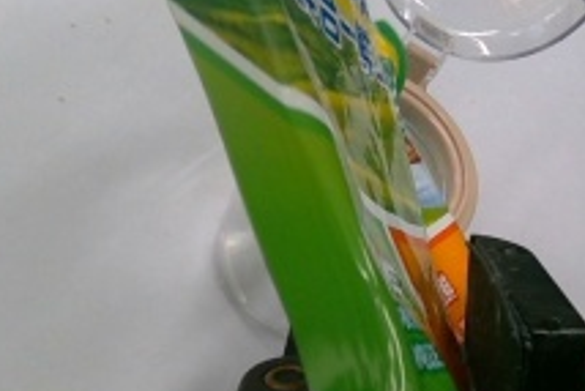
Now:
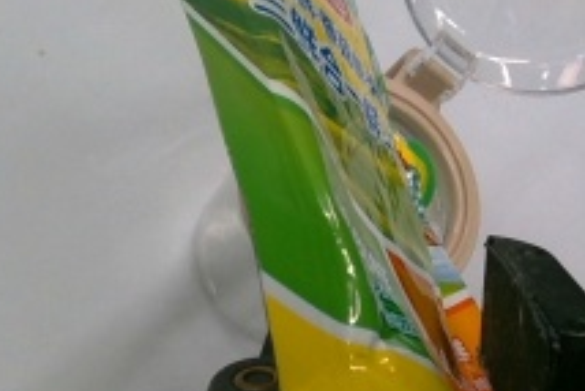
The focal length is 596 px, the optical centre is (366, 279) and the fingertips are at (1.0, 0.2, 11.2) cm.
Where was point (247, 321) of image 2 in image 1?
[272, 320]
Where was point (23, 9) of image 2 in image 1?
[41, 64]
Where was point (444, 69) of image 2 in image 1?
[425, 51]
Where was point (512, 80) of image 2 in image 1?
[490, 50]
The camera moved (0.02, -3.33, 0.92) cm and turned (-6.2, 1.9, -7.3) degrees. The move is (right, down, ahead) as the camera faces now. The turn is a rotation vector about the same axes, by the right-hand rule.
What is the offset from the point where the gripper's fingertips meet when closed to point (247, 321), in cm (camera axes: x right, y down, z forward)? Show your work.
Match in image 1: (272, 320)
Lens distortion: small
Corrected for the turn = (272, 320) rotated by (6.2, -1.9, 7.3) degrees = (251, 242)
Shift in y = 242 - 321 = -79 px
Pixels from centre = 242 - 279 = -37 px
Depth = (focal length · move down - pixels from centre · move ahead) / shift = (596 · (-3.33) - (-37) · 0.92) / (-79) = (-1984.68 - (-34.04)) / (-79) = -1950.64 / (-79) = 24.7 cm
Right of the camera = (x - centre x) · depth / focal length = (247 - 366) · 24.7 / 596 = -4.9 cm
Down from the camera = (y - centre y) · depth / focal length = (321 - 279) · 24.7 / 596 = 1.7 cm
From the fingertips = (right, down, depth) - fingertips = (-4.9, 1.7, 24.7) - (1.0, 0.2, 11.2) = (-5.9, 1.5, 13.5) cm
Between the fingers? no
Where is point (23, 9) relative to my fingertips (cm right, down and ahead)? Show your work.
Match in image 1: (41, 64)
Lens distortion: small
Corrected for the turn = (41, 64) rotated by (6.2, -1.9, 7.3) degrees = (34, -62)
Shift in y = -62 - 9 = -71 px
Pixels from centre = -62 - 279 = -341 px
Depth = (focal length · move down - pixels from centre · move ahead) / shift = (596 · (-3.33) - (-341) · 0.92) / (-71) = (-1984.68 - (-313.72)) / (-71) = -1670.96 / (-71) = 23.5 cm
Right of the camera ≈ -13.7 cm
Down from the camera ≈ -10.8 cm
From the fingertips = (right, down, depth) - fingertips = (-13.7, -10.8, 23.5) - (1.0, 0.2, 11.2) = (-14.7, -11.0, 12.3) cm
Between the fingers? no
